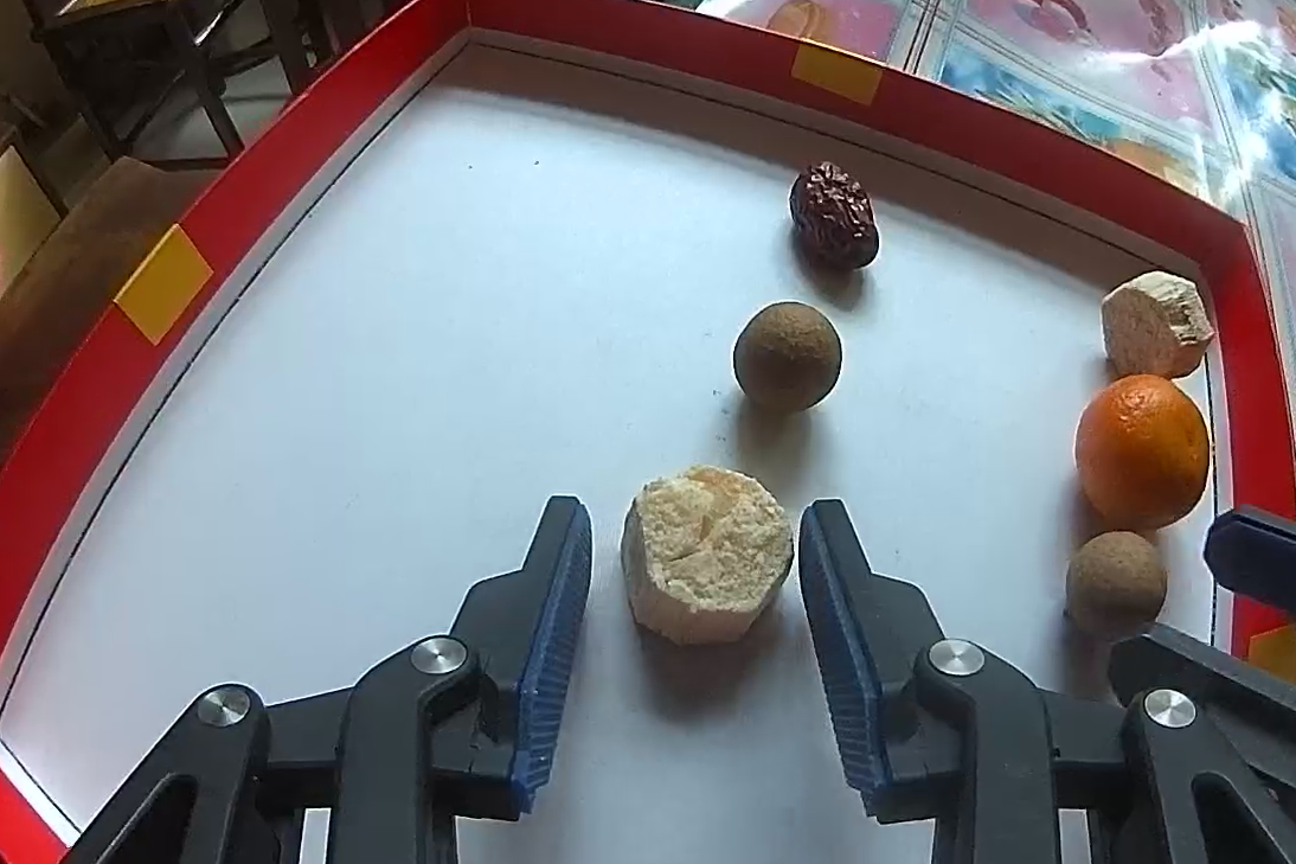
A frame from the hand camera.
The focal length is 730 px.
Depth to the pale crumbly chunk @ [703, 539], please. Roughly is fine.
around 116 millimetres

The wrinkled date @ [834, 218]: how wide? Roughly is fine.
around 19 millimetres

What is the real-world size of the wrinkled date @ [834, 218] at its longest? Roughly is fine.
around 27 millimetres

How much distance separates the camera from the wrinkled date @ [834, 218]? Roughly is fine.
around 168 millimetres

